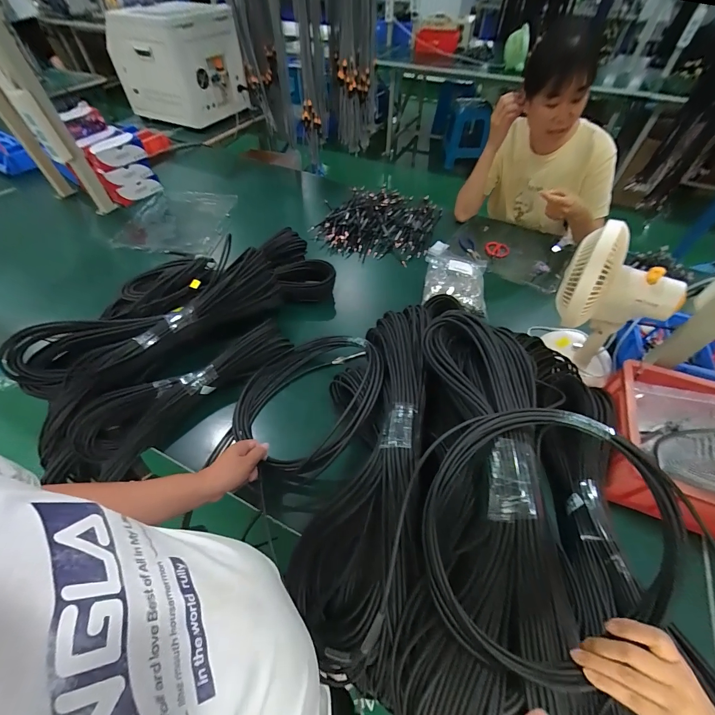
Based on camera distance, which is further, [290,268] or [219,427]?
[290,268]

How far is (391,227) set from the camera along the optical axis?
3.845 feet

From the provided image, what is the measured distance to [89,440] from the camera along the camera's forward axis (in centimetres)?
64.8

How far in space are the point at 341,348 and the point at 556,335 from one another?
21.91 inches

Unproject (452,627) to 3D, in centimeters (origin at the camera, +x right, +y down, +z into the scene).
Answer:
(10.5, 29.8, 37.0)

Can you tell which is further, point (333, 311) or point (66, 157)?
point (66, 157)

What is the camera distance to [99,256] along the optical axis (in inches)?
51.45

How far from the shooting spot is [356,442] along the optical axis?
67.0cm

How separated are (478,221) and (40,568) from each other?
1.300m

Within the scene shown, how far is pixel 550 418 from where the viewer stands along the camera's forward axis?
0.415 meters

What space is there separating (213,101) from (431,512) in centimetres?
223.1

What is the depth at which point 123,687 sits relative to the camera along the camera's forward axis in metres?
0.186

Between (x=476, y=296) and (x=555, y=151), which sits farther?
(x=555, y=151)

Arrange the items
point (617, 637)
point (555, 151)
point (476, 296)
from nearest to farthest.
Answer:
point (617, 637) → point (476, 296) → point (555, 151)

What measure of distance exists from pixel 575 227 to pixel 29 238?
79.62 inches

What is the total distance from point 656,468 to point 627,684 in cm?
19.8

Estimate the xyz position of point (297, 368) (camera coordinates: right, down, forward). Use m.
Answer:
(-0.143, 0.027, 0.801)

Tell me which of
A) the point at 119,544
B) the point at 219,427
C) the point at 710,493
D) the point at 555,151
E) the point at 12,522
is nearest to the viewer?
the point at 12,522

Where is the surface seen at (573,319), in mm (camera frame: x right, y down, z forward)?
(438, -76, 677)

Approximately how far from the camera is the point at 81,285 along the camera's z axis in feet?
4.310

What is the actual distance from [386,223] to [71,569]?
3.874ft

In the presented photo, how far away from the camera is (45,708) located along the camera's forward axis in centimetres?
15.6

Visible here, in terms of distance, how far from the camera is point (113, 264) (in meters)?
1.295
